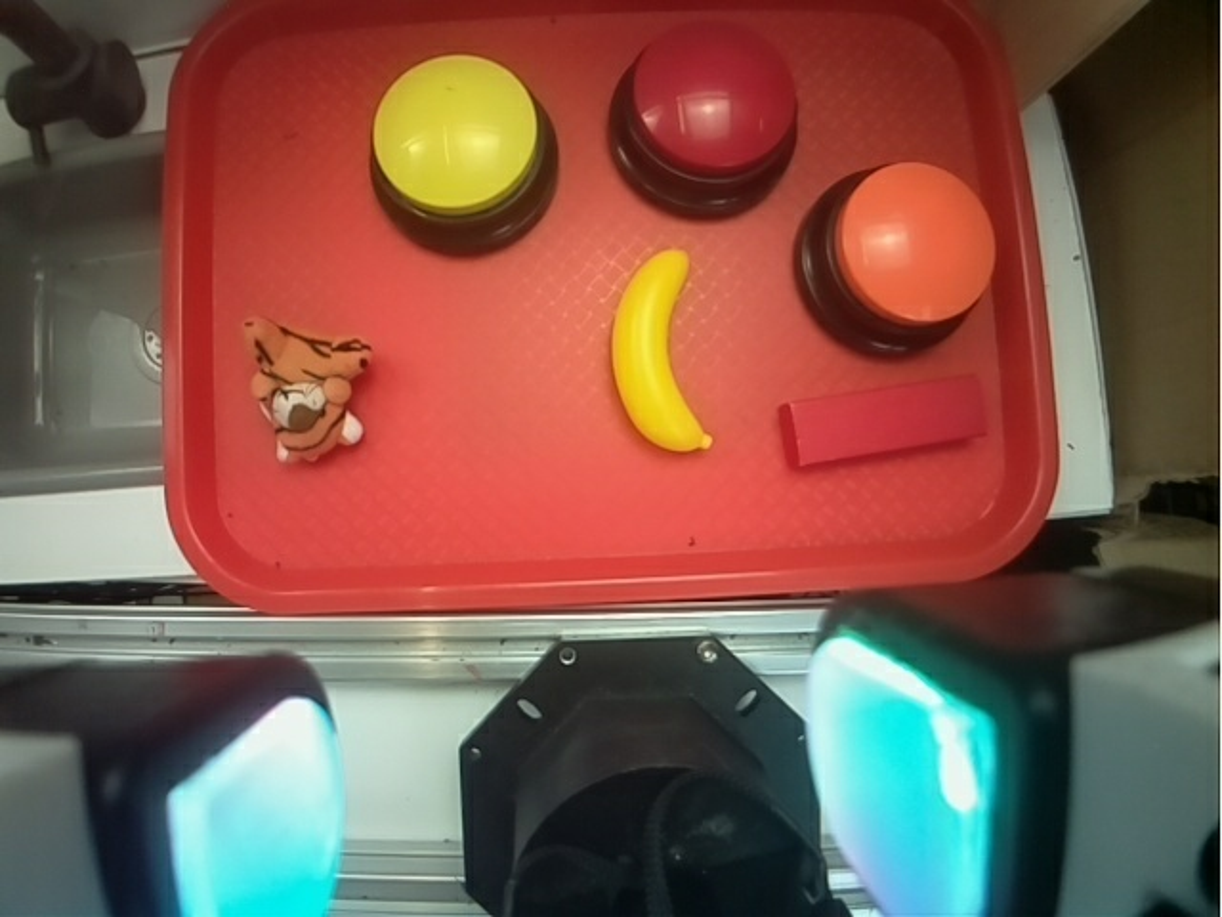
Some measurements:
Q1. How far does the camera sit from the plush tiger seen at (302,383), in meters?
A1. 0.278 m.

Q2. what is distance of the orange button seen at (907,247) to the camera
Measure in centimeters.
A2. 26.6 cm.

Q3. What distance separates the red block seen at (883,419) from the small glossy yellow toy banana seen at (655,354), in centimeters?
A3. 11.2 cm.

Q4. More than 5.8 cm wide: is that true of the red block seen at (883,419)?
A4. No.

